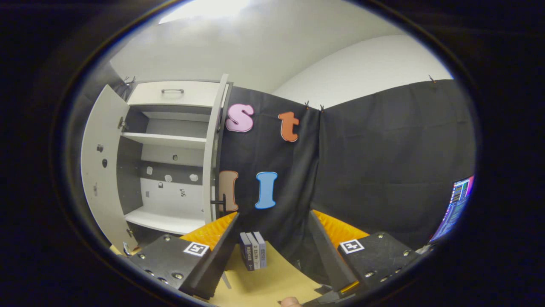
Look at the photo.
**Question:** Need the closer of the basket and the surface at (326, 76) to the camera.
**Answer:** No basket in this image

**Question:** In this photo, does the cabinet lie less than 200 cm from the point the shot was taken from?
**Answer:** Yep

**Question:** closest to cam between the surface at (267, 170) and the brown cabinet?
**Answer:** No brown cabinet in this image

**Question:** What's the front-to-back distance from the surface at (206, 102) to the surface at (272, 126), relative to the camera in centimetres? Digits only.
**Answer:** 48.8

